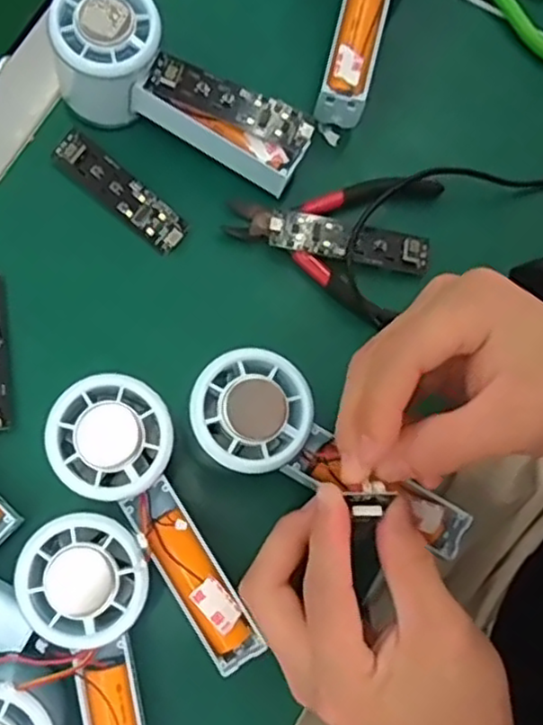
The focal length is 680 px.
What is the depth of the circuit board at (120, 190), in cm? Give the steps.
Edges: (60, 141), (179, 243)
Physical size: about 9.0 cm
Size in the image = sqrt((179 - 60)^2 + (243 - 141)^2) = 157 px
Depth = focal length * physical size / size in the image = 680 * 9.0 / 157 = 39.0 cm
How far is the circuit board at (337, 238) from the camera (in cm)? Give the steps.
Edges: (263, 228), (428, 260)
Physical size: about 9.5 cm
Size in the image = sqrt((428 - 263)^2 + (260 - 228)^2) = 168 px
Depth = focal length * physical size / size in the image = 680 * 9.5 / 168 = 38.5 cm
